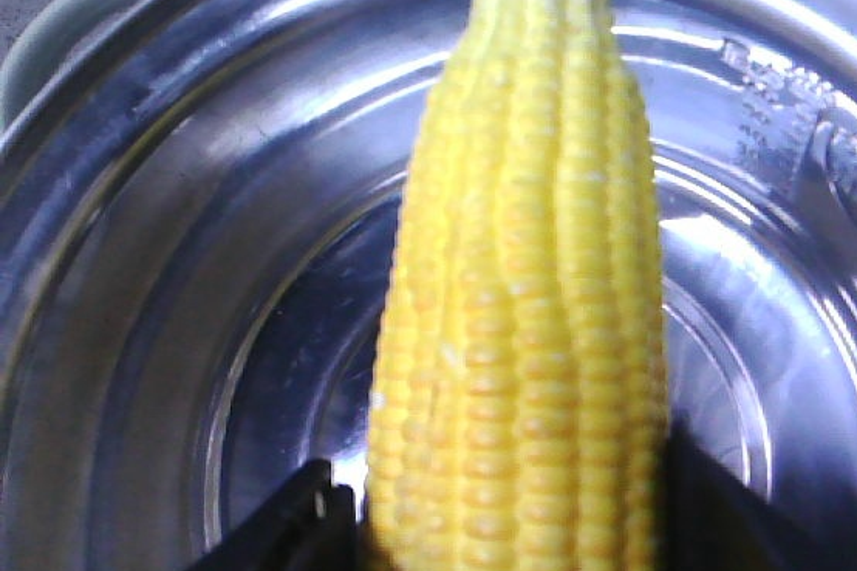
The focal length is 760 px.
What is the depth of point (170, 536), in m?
0.191
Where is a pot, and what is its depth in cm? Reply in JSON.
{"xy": [201, 180], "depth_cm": 18.8}
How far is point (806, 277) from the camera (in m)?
0.181
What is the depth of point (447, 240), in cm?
10.5
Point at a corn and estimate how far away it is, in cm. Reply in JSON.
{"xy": [517, 427], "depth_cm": 9.6}
